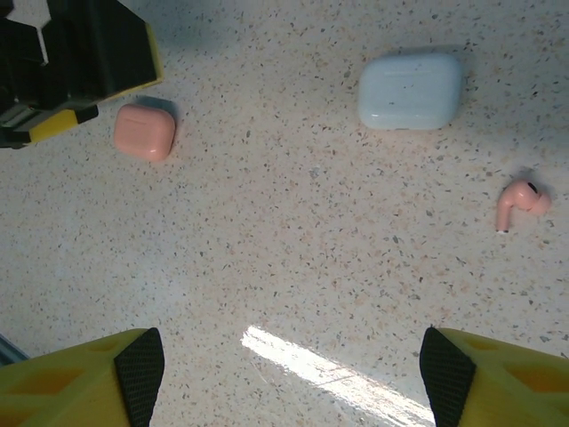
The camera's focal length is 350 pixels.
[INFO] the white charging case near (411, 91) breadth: 2.3 in
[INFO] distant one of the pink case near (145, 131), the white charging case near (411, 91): the pink case
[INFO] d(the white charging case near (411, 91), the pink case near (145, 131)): 8.2 in
